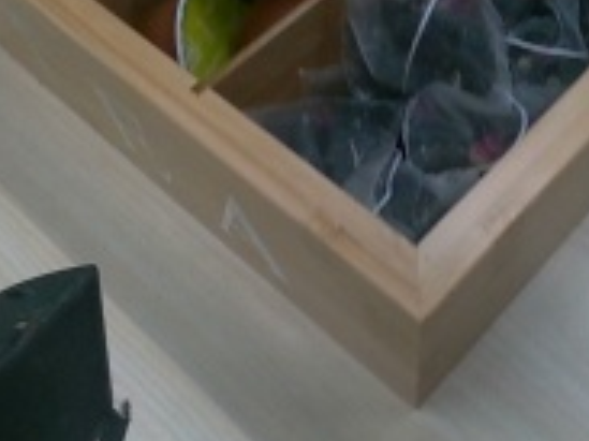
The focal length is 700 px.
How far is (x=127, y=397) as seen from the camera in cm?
21.8

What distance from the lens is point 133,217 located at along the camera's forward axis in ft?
0.817

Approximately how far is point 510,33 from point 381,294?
105 mm

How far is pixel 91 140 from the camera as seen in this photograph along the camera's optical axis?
0.268 m

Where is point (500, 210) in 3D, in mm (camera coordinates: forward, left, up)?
(148, -45, 2)

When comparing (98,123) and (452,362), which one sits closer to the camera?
(452,362)

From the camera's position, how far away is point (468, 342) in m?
0.198

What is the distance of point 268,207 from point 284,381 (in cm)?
7.2

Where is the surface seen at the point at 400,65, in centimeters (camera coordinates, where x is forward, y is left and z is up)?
(19.7, -3.0, 4.3)

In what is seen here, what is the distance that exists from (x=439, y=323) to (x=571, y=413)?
7.3 cm

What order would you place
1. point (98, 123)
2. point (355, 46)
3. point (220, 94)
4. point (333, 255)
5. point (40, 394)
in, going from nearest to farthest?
1. point (40, 394)
2. point (333, 255)
3. point (220, 94)
4. point (355, 46)
5. point (98, 123)

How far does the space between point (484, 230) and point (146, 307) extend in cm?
12.5

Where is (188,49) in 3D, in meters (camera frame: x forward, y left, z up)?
(0.213, 0.031, 0.050)

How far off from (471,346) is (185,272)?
9.6 cm

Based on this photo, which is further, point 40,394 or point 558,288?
point 558,288

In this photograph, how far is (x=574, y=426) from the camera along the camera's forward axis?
19.4cm

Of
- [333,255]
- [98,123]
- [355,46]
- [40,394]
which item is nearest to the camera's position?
[40,394]

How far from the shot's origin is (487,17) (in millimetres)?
195

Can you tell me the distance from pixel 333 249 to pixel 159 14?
0.113m

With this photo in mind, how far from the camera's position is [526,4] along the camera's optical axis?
207 mm

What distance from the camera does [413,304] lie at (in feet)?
0.461

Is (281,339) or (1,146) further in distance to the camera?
(1,146)

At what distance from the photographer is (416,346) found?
15.4 cm
